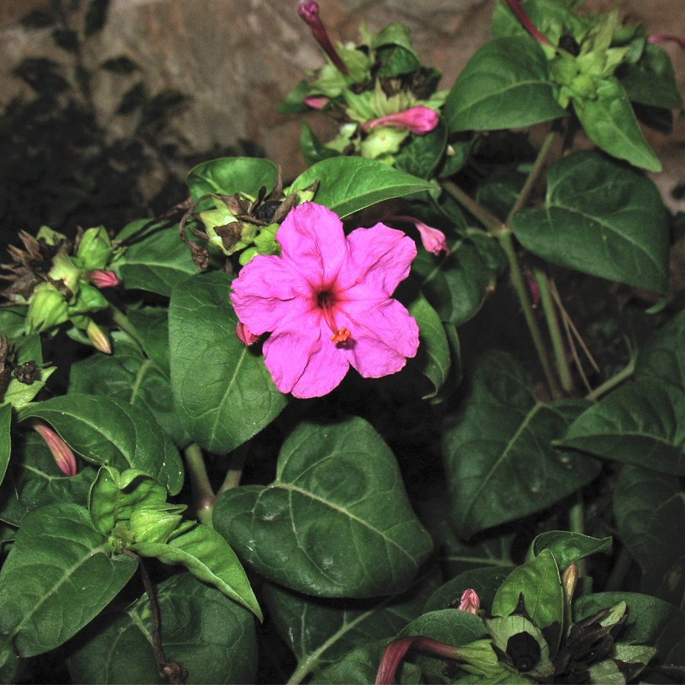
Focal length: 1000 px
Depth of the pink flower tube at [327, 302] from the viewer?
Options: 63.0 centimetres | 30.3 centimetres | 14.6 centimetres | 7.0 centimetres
14.6 centimetres
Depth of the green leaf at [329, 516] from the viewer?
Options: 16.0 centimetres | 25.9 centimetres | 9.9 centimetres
16.0 centimetres
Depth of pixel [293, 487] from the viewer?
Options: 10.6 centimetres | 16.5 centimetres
16.5 centimetres
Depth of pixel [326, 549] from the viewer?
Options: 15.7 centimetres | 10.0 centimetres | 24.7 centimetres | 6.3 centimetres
15.7 centimetres
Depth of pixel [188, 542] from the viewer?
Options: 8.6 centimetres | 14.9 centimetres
14.9 centimetres
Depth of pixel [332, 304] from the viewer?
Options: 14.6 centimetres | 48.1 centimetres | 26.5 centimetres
14.6 centimetres
